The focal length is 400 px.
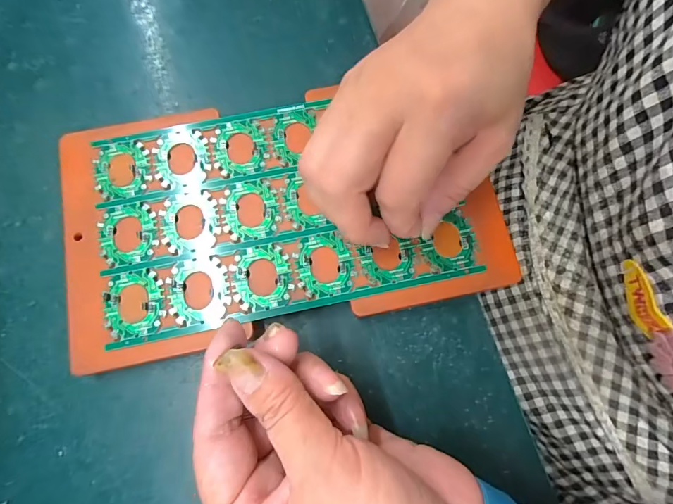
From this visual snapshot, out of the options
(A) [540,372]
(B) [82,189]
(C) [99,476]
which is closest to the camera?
(C) [99,476]

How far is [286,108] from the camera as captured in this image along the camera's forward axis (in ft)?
0.786

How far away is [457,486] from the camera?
0.487 feet

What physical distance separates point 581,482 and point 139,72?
38.8 cm

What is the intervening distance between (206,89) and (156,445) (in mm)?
213

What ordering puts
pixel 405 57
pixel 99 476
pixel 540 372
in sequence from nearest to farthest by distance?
1. pixel 405 57
2. pixel 99 476
3. pixel 540 372

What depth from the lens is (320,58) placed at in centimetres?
26.9

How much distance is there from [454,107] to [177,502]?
0.223 meters

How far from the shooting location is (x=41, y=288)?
22.8 centimetres

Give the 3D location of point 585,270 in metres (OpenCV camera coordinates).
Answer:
(0.142, 0.011, 0.230)

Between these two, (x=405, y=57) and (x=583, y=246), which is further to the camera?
(x=583, y=246)

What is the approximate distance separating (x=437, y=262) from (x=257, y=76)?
0.558 ft

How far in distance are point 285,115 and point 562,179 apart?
0.592 feet

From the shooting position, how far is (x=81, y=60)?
0.871 ft

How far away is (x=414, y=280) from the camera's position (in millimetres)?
215

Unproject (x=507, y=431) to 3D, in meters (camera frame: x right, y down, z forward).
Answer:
(0.089, 0.093, 0.209)

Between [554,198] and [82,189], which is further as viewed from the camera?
[554,198]

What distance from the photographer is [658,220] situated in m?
0.167

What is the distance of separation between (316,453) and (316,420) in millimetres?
12

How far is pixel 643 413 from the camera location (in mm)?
221

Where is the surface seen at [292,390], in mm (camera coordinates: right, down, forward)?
(-16, 50, 144)

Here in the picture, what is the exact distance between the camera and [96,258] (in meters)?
0.217

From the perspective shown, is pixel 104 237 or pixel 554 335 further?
pixel 554 335
